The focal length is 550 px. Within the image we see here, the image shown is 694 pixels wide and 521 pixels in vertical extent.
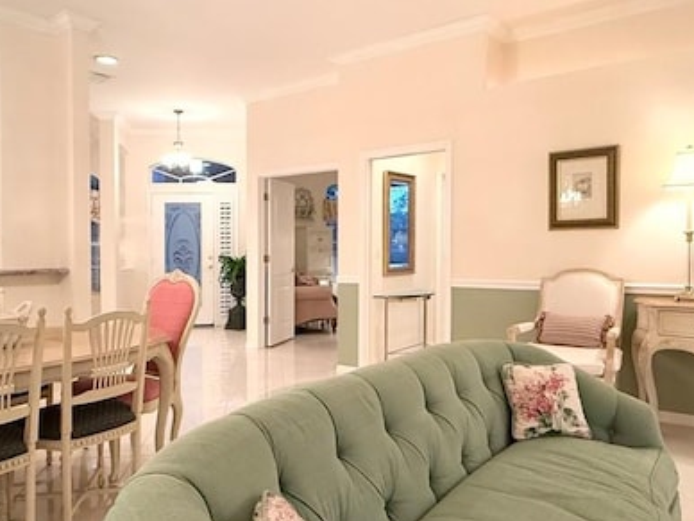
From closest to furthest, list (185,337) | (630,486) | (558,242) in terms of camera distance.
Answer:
1. (630,486)
2. (185,337)
3. (558,242)

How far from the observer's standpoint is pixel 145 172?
8.73 meters

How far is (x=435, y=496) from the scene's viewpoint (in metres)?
1.65

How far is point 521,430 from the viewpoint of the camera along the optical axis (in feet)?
6.86

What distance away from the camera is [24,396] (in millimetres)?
2958

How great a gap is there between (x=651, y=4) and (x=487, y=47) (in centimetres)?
124

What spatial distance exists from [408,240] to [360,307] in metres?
1.35

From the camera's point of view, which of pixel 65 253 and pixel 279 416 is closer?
pixel 279 416

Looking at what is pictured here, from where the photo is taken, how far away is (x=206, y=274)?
345 inches

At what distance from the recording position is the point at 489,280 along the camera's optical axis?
4.45 m

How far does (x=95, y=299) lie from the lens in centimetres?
787

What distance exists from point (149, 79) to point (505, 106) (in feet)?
12.7

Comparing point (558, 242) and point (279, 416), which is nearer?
point (279, 416)

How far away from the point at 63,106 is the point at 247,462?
4.40 metres

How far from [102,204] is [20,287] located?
11.2 feet

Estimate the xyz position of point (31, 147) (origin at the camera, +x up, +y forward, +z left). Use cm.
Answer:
(87, 461, 239)

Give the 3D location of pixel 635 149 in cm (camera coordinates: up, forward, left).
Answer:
(77, 364, -202)

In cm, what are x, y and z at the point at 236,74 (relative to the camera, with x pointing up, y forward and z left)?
(191, 589, 110)

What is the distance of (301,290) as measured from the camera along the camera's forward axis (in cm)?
804

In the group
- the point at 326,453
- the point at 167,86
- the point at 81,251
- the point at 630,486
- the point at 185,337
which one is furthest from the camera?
the point at 167,86

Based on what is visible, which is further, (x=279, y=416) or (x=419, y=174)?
(x=419, y=174)

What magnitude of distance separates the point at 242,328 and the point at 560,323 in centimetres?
568

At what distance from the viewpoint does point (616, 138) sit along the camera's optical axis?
373 centimetres
